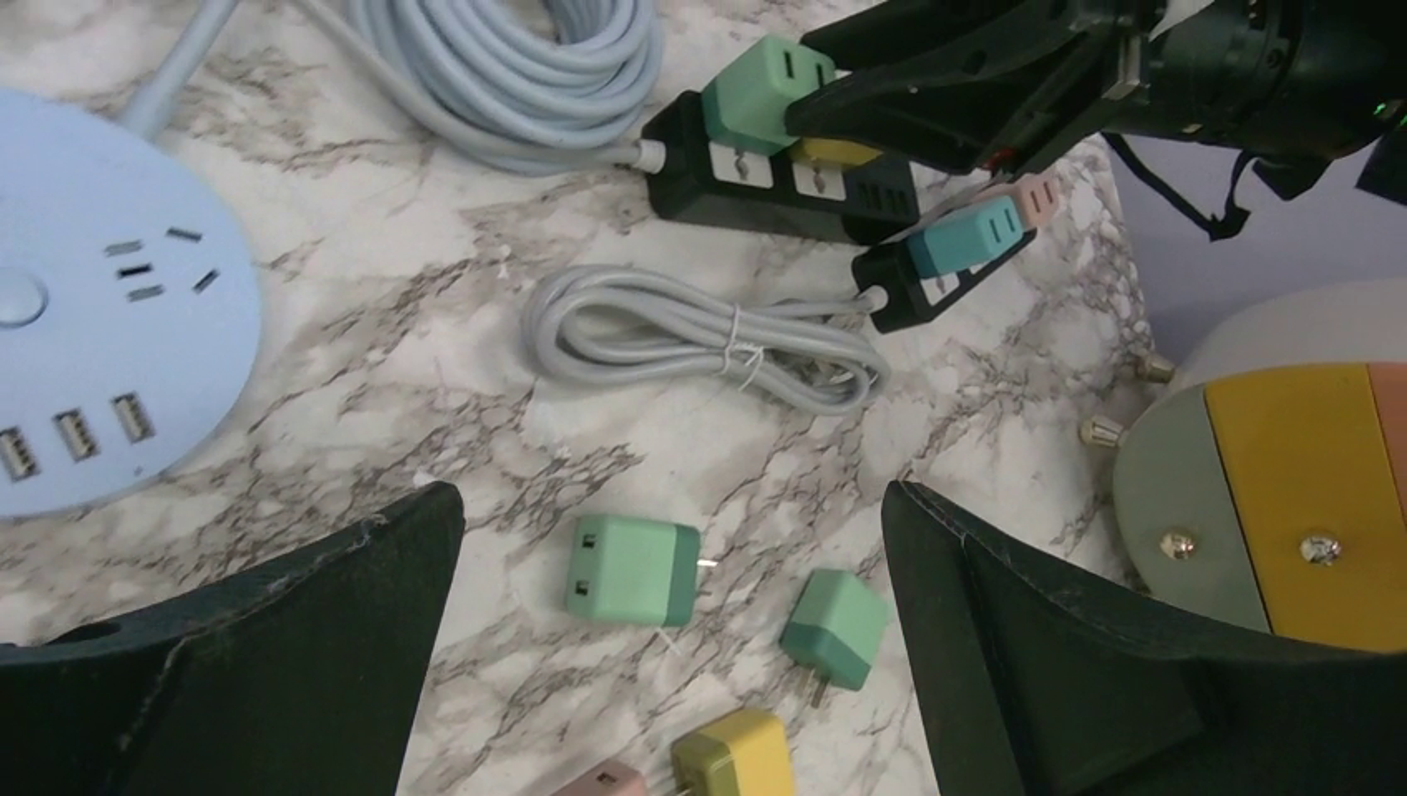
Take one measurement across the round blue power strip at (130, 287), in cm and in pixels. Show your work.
Physical span ≈ 9.6 cm
Edges: (130, 135), (130, 488)
Apparent span = 488 − 135 = 353 px
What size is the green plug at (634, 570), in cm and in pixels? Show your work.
Physical span ≈ 5.1 cm
Edges: (569, 564), (696, 577)
Apparent span = √((696 − 569)² + (577 − 564)²) = 128 px
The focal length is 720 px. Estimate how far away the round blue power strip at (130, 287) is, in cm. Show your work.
Distance from the camera = focal length × physical span ÷ apparent span = 720 × 9.6 ÷ 353 = 19.6 cm
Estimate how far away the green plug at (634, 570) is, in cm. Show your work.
Distance from the camera = focal length × physical span ÷ apparent span = 720 × 5.1 ÷ 128 = 28.7 cm
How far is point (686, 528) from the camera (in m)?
0.294
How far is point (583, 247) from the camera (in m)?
0.309
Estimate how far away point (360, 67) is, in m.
0.261
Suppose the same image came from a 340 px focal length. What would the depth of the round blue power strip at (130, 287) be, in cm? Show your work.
Distance from the camera = focal length × physical span ÷ apparent span = 340 × 9.6 ÷ 353 = 9.2 cm
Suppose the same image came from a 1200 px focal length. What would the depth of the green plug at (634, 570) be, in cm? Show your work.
Distance from the camera = focal length × physical span ÷ apparent span = 1200 × 5.1 ÷ 128 = 47.8 cm
